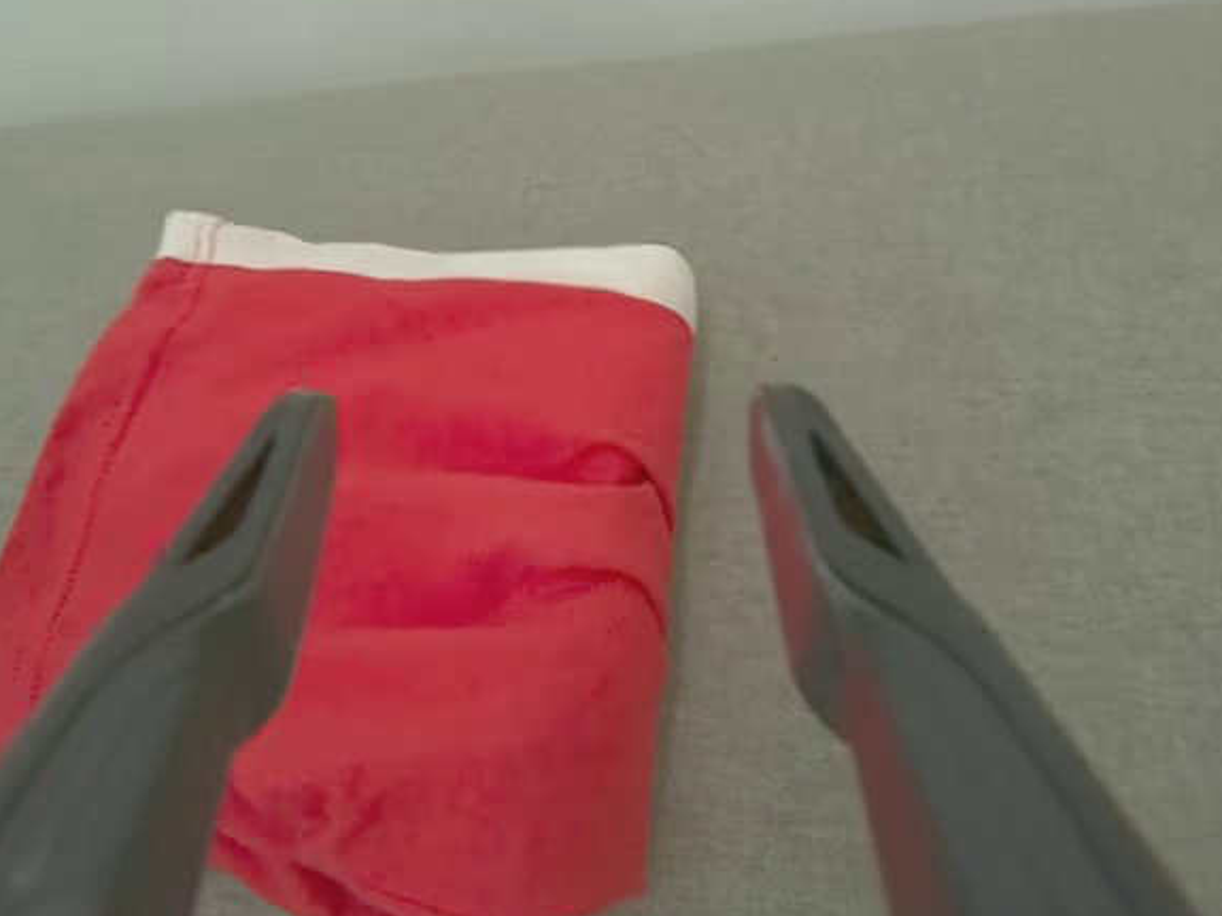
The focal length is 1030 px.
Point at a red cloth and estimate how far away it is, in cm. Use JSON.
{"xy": [436, 795], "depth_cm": 18.7}
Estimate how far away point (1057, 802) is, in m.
0.06
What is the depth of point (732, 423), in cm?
27.7
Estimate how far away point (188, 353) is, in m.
0.27
